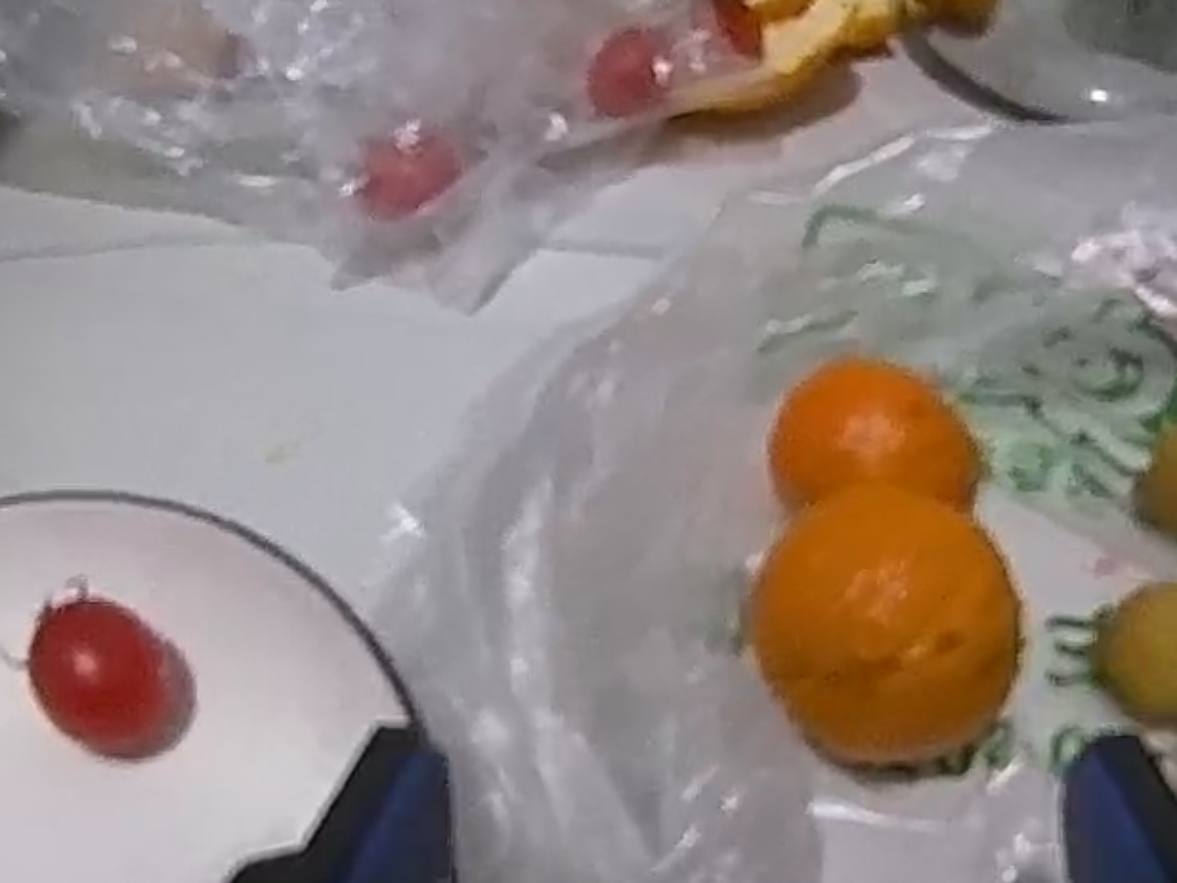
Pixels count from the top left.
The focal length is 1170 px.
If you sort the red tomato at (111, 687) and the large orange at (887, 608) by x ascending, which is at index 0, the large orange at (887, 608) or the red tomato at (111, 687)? The red tomato.
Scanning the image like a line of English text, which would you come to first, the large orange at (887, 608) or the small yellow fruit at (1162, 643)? The large orange.
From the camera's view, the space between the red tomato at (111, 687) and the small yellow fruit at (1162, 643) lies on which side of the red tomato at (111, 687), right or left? Right.
